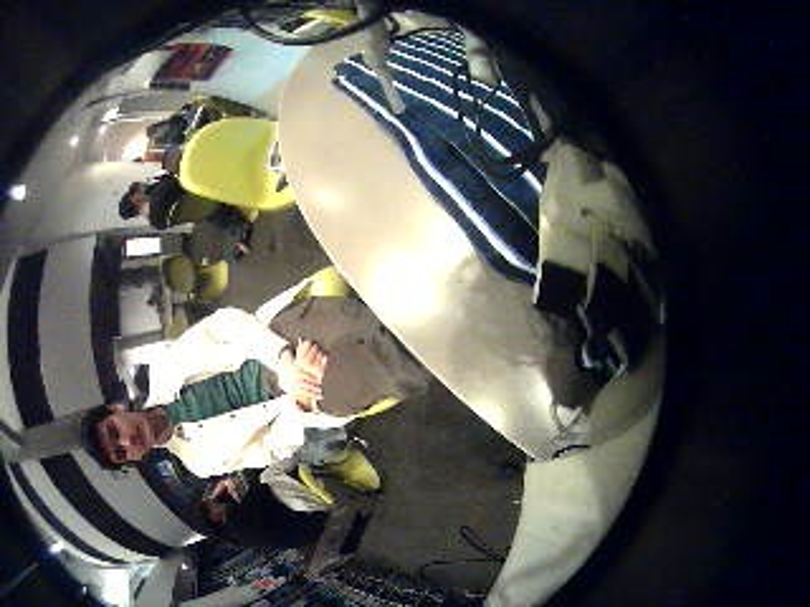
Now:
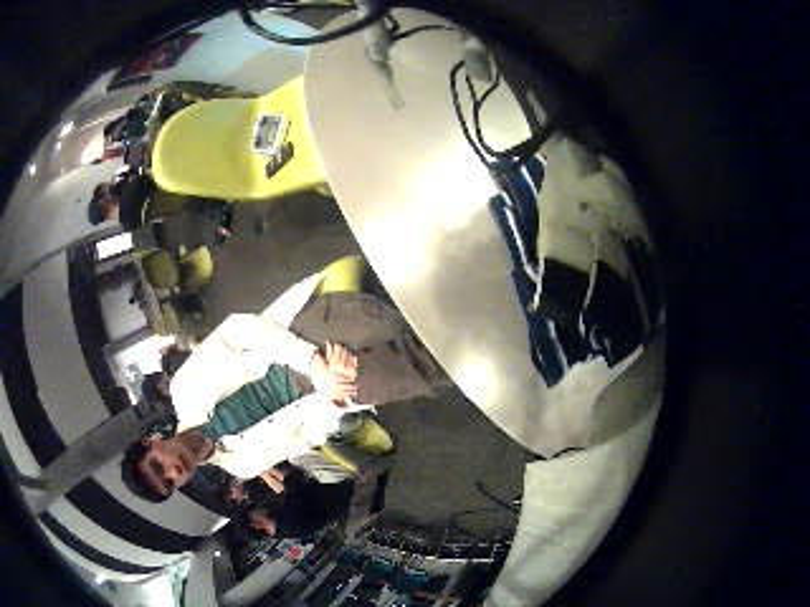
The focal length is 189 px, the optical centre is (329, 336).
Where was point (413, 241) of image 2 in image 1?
[336, 184]
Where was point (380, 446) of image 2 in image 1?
[366, 483]
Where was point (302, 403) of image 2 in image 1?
[269, 404]
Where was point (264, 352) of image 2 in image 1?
[242, 346]
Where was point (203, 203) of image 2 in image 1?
[227, 218]
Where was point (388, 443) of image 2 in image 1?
[375, 482]
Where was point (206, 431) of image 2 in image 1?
[169, 412]
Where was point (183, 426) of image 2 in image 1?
[150, 402]
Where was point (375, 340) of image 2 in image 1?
[348, 338]
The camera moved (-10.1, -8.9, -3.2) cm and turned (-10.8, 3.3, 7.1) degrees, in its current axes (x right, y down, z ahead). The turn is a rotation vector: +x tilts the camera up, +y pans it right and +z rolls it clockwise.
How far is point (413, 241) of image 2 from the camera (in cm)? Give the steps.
Match in image 1: (336, 184)
Lens distortion: too large to triangulate
Estimated depth ≈ 15.8 cm
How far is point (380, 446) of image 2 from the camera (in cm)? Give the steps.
Match in image 1: (366, 483)
Lens distortion: too large to triangulate
Estimated depth ≈ 138.0 cm
